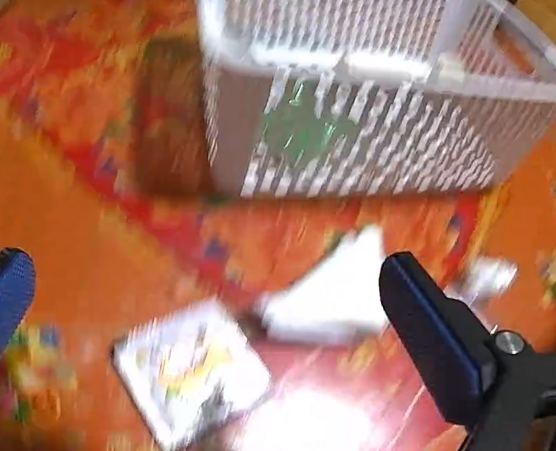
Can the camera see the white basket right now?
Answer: Yes
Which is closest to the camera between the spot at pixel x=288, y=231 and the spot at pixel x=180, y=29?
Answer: spot at pixel x=288, y=231
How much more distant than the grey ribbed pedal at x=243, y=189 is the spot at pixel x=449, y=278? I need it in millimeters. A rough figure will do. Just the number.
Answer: Not in this picture
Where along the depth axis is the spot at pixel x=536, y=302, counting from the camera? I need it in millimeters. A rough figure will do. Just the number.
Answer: 294
